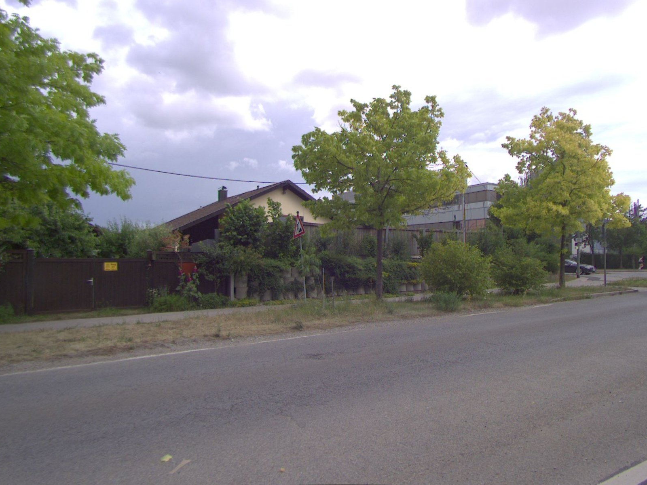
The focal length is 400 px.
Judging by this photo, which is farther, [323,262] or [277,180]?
[277,180]

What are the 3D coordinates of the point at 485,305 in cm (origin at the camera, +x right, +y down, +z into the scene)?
(459, 172, 1099)

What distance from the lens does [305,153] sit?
1138 cm

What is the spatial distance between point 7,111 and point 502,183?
16.3 m

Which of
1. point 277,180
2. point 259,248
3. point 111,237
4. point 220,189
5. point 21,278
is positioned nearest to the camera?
point 21,278

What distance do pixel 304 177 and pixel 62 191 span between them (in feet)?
22.2

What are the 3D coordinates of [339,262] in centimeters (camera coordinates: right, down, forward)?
(70, 86, 1727)

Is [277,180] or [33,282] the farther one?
[277,180]

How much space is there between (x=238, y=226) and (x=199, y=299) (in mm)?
3302

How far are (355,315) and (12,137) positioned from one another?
690 cm

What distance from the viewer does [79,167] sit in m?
8.36

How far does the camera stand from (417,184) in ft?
34.6

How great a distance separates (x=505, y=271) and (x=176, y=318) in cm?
1101

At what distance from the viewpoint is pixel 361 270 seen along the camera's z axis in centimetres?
1778

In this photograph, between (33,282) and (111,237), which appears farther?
(111,237)

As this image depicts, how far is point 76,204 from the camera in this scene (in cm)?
878

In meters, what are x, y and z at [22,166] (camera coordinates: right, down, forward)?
(-5.41, -1.32, 7.54)

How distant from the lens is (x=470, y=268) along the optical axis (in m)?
12.6

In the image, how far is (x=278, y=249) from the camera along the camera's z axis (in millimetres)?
16914

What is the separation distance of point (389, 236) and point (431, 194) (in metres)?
10.1

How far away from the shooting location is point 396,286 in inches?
734

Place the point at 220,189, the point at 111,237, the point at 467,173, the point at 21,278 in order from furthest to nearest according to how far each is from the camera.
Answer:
1. the point at 220,189
2. the point at 111,237
3. the point at 21,278
4. the point at 467,173

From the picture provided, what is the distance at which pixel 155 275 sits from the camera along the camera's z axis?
13.7m
